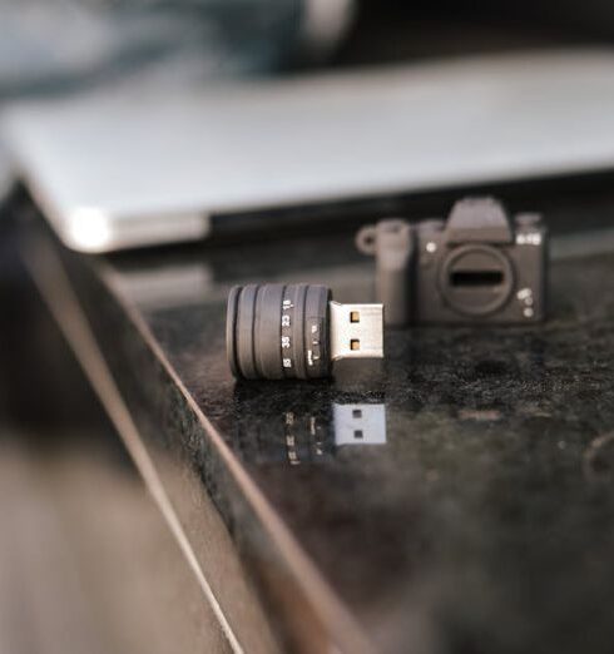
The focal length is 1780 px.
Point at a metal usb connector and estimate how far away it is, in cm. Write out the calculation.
Pixel: (356, 331)
Edge pixels: (332, 301), (374, 357)
Apparent span = √((374 - 332)² + (357 - 301)²) = 70 px
Actual span ≈ 1.6 cm
Distance from the camera = focal length · actual span / apparent span = 1780 · 1.6 / 70 = 40.7 cm
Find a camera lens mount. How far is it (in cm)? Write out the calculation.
Pixel: (476, 280)
Edge pixels: (439, 285), (513, 275)
Apparent span = √((513 - 439)² + (285 - 275)²) = 75 px
Actual span ≈ 1.9 cm
Distance from the camera = focal length · actual span / apparent span = 1780 · 1.9 / 75 = 45.1 cm
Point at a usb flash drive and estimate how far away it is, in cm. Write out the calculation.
Pixel: (297, 331)
Edge pixels: (227, 331), (382, 331)
Apparent span = 382 - 227 = 155 px
Actual span ≈ 3.5 cm
Distance from the camera = focal length · actual span / apparent span = 1780 · 3.5 / 155 = 40.2 cm
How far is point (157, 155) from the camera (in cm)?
57.7
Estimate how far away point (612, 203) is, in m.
0.565
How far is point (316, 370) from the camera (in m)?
0.404
